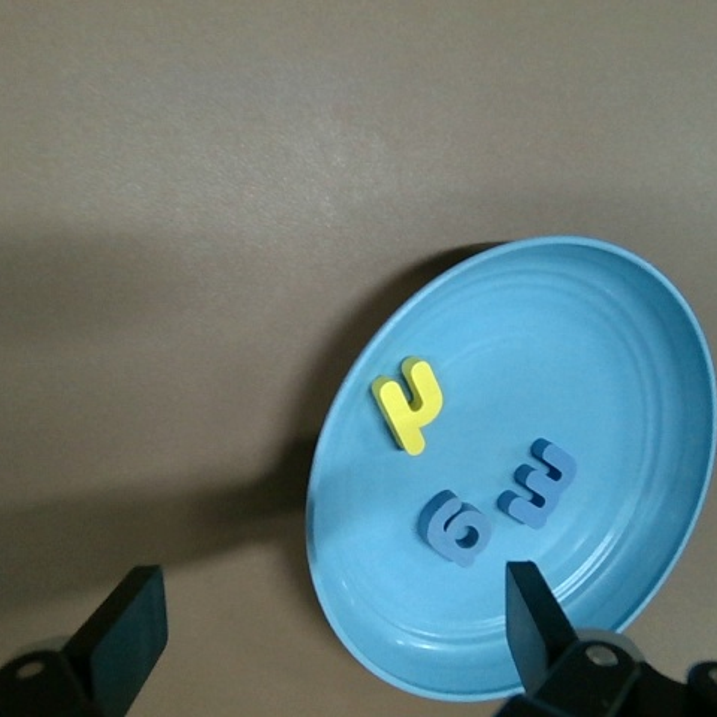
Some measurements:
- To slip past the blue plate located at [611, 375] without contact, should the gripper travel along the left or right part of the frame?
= left
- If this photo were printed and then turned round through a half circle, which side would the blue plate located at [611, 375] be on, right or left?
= left
